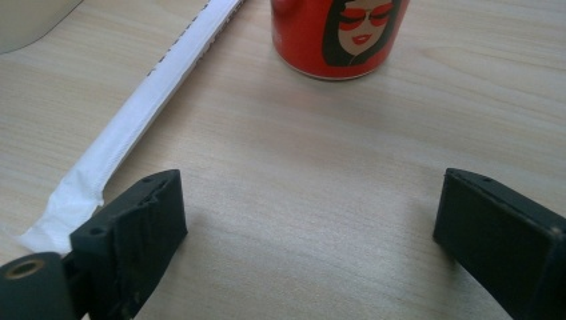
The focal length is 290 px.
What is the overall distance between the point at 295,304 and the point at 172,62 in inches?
4.28

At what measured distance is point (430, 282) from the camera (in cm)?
9.4

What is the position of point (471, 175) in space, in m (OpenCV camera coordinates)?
(0.052, 0.004, 0.078)

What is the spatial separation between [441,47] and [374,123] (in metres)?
0.061

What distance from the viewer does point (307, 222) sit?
10.3 centimetres

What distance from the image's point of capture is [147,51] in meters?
0.142

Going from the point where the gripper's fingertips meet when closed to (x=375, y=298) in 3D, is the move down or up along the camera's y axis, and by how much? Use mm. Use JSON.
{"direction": "down", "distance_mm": 35}

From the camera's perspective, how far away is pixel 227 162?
0.114 metres

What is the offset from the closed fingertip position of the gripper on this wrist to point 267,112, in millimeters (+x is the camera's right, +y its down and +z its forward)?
(-15, -29, 13)

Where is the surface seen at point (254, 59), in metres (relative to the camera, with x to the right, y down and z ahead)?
(-0.013, -0.049, 0.140)

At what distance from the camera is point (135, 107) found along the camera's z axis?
0.118 meters

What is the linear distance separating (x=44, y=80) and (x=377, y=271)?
0.164 metres

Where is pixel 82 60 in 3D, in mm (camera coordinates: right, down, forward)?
(-97, -49, 139)

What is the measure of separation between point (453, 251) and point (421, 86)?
0.262 feet

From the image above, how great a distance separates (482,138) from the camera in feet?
0.390

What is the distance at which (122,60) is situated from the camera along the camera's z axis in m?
0.139

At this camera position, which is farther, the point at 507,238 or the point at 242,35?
the point at 242,35

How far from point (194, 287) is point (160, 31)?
0.415ft

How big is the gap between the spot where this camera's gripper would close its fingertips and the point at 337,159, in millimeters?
16

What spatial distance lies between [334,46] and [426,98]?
0.162ft

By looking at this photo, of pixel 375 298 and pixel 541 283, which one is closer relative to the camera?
pixel 541 283

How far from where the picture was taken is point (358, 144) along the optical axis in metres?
0.117

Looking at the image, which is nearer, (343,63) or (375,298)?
(375,298)

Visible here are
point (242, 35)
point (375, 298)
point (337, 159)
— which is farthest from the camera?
point (242, 35)

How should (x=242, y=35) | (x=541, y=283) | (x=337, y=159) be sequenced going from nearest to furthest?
1. (x=541, y=283)
2. (x=337, y=159)
3. (x=242, y=35)

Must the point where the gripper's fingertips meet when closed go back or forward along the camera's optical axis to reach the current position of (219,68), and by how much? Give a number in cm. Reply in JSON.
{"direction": "forward", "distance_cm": 2.4}

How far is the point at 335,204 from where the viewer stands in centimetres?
10.6
